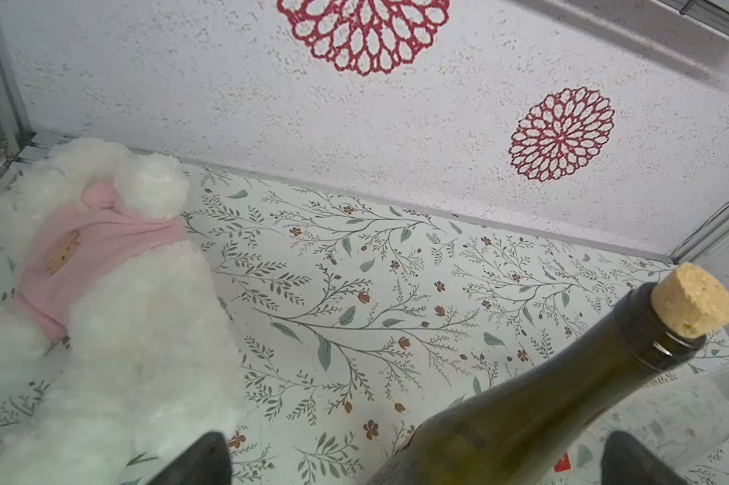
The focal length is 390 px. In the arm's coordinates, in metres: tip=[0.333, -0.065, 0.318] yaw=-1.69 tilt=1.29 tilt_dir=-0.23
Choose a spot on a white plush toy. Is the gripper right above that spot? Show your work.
White plush toy: at (99, 338)
Going straight down, the gripper lands: below the picture
Gap right in the picture ≈ -0.169 m
Gap up in the picture ≈ 0.123 m
Picture right, in the arm's axes = (cos(yaw), sin(yaw)) = (cos(-1.69), sin(-1.69)) = (-0.119, -0.993)
Picture up, in the arm's axes = (-sin(yaw), cos(yaw)) = (0.993, -0.119)
Move = gap right * picture right + gap up * picture up = -0.169 * (-0.119, -0.993) + 0.123 * (0.993, -0.119) = (0.142, 0.153) m
Goal = tip + move = (0.333, -0.065) + (0.142, 0.153) = (0.475, 0.088) m
Distance to move = sqrt(0.142^2 + 0.153^2) = 0.209 m
Lined up (within 0.02 m)? 0.209 >= 0.02, so no
